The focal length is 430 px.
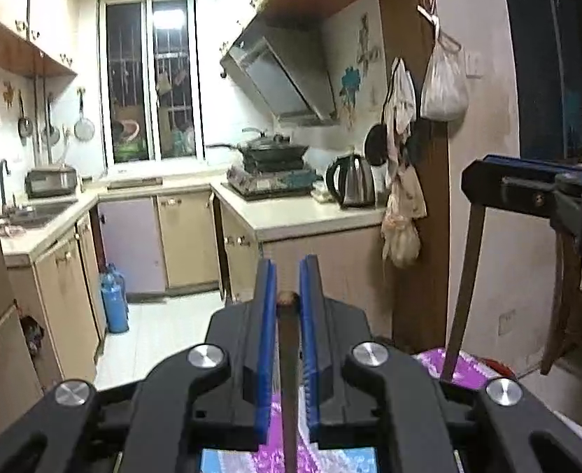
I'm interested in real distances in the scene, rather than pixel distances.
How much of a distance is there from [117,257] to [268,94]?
4.845 feet

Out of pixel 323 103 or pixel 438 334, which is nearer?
pixel 438 334

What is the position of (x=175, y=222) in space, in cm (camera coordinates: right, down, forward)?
(-76.2, -8.4, 279.3)

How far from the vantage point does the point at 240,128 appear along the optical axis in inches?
125.60

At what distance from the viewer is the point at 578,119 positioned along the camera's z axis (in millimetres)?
1638

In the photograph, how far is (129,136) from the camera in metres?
3.146

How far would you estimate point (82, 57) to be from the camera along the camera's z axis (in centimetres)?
276.6

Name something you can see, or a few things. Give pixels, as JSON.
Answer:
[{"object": "wooden chopstick", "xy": [288, 418]}]

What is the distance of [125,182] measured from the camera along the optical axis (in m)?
2.913

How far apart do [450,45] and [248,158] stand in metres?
1.325

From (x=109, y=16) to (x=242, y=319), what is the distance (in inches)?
138.34

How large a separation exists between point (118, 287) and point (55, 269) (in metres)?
0.933

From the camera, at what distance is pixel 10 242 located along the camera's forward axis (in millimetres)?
1411

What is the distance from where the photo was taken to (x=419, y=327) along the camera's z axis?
157.2 centimetres

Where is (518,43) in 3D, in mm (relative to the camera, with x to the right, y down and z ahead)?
(905, -722, 1393)

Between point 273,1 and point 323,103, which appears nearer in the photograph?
point 273,1

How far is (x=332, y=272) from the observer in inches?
62.59

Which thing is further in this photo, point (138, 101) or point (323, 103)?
point (138, 101)
